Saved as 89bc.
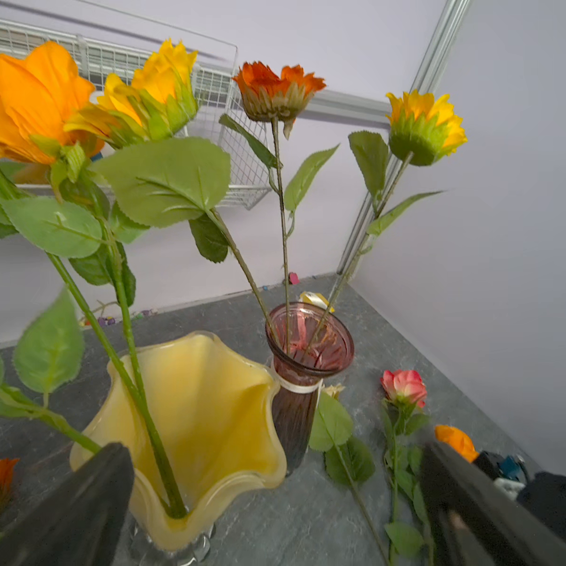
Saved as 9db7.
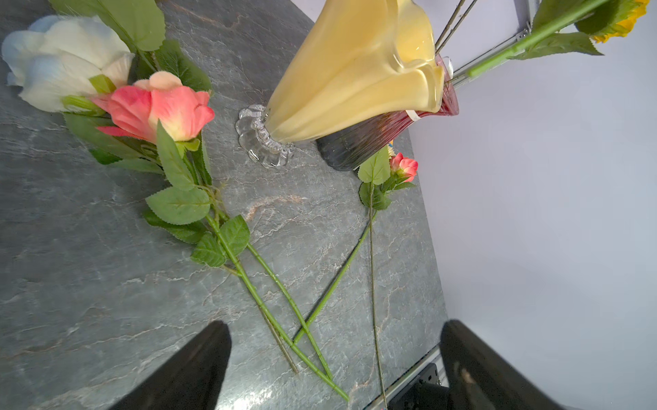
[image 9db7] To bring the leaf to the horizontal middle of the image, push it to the right.
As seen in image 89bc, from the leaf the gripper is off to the right.
